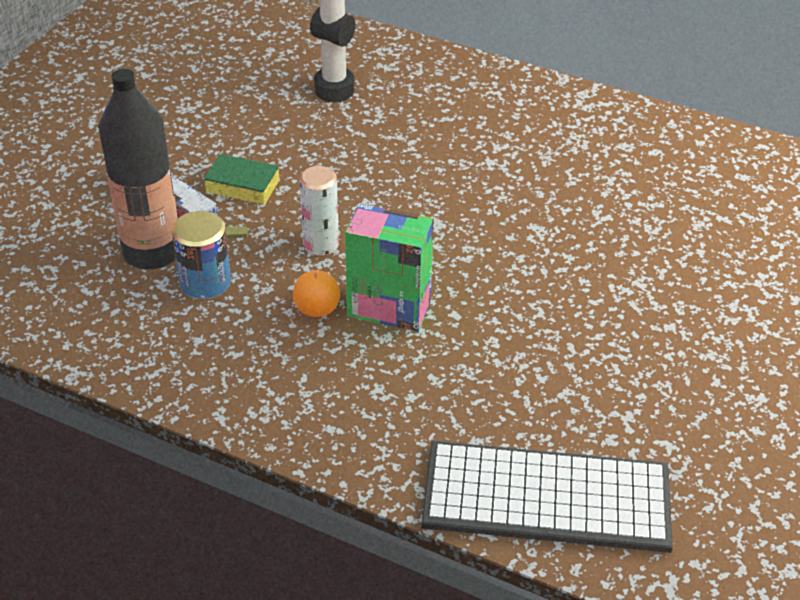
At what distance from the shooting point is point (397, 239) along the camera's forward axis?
1.687 m

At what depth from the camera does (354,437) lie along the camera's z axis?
165.2 cm

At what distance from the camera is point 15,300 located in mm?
1824

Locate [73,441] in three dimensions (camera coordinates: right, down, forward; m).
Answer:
(-0.345, 0.149, 1.347)

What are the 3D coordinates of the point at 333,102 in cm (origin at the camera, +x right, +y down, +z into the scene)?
(-11.3, -33.6, 217.3)

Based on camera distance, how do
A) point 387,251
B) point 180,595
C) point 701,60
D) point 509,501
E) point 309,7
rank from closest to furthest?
point 180,595, point 509,501, point 387,251, point 309,7, point 701,60

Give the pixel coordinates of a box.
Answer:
(389,266)

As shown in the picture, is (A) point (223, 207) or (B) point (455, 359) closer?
(B) point (455, 359)

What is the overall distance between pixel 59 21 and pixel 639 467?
1.390 metres

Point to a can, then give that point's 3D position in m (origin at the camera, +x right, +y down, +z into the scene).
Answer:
(201, 254), at (-0.275, -0.063, 1.765)

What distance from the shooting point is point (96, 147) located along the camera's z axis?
207.9 centimetres

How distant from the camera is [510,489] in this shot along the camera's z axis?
1.577 meters

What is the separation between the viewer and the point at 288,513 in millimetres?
1253

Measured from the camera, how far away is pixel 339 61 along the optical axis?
2.133m

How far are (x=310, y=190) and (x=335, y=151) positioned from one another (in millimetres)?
285

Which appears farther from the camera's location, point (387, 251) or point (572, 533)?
point (387, 251)

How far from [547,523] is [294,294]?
49.2cm

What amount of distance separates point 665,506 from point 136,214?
82.5 centimetres

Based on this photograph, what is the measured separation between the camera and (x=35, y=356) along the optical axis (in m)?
1.747
